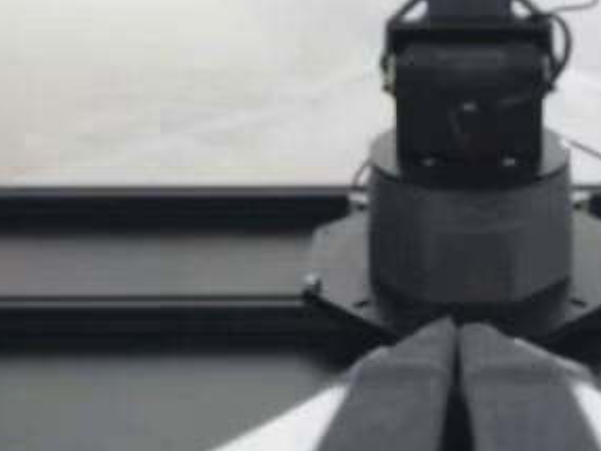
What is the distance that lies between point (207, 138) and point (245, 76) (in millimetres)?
55

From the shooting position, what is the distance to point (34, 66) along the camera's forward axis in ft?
3.23

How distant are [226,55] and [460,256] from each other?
0.33 meters

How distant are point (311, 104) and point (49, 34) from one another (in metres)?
0.19

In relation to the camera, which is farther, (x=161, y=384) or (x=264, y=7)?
(x=264, y=7)

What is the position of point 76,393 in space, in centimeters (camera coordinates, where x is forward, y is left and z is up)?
(73.9, 11.9, -9.0)

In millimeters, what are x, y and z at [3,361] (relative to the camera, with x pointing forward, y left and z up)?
(774, 165, -76)

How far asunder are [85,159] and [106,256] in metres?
0.14

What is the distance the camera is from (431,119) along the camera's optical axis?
710 mm

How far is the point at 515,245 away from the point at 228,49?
0.34m

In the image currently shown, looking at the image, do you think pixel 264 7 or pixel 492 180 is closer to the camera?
pixel 492 180

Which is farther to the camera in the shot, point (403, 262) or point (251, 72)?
point (251, 72)

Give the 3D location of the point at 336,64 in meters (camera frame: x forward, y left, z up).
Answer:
(0.996, -0.027, 0.118)

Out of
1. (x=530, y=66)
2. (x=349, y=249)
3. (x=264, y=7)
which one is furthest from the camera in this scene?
(x=264, y=7)

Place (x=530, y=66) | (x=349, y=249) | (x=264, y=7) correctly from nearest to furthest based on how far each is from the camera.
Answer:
(x=530, y=66) → (x=349, y=249) → (x=264, y=7)

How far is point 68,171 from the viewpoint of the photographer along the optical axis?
3.346ft

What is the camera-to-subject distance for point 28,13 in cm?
96.8

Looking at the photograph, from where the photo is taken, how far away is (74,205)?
3.116 feet

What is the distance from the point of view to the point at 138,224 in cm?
93.7

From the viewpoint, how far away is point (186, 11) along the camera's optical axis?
0.97 metres

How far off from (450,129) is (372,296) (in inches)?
4.52

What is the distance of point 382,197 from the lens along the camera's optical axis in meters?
0.75

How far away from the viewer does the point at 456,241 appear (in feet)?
2.38
